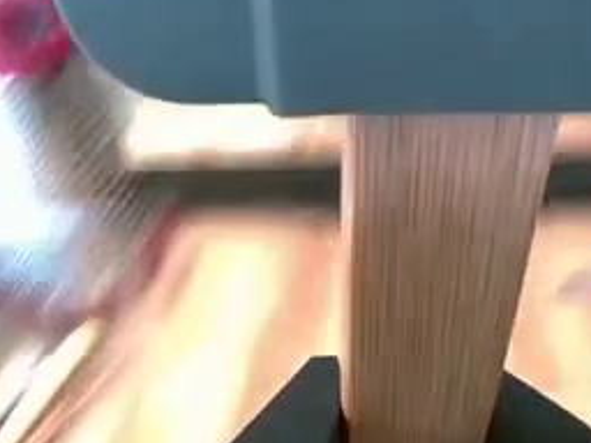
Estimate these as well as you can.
[request] Which has more distance from the camera: the spot at x=571, y=153 or the spot at x=393, y=183?
[reply] the spot at x=571, y=153
[request] What's the as-the-crow-flies distance from the spatula located at x=442, y=254 to the spot at x=393, y=183?
[reply] 0.4 in
[request] How far is the spatula located at x=442, y=254 from where the picture was taken?
[reply] 2.8 in
[request] Can you tell how far the spot at x=197, y=324 is from the camera?
[reply] 21.9 in
[request] Could you estimate how far the spot at x=370, y=146 is from the camera?
[reply] 2.6 in
